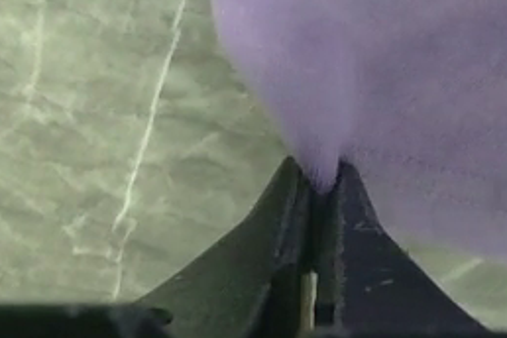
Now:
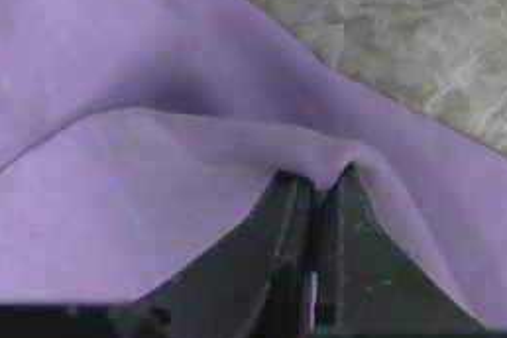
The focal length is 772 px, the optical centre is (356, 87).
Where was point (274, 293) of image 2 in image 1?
on the gripper
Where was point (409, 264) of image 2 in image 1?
on the gripper
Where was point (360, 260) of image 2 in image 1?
on the gripper
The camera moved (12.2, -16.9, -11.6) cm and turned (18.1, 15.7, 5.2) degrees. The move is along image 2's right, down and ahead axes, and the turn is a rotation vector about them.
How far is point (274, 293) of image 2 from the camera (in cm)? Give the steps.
Match in image 1: it moves with the camera, so can't triangulate
Depth by eye ≈ 8.4 cm
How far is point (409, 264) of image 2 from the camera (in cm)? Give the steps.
Match in image 1: it moves with the camera, so can't triangulate
Depth by eye ≈ 9.4 cm
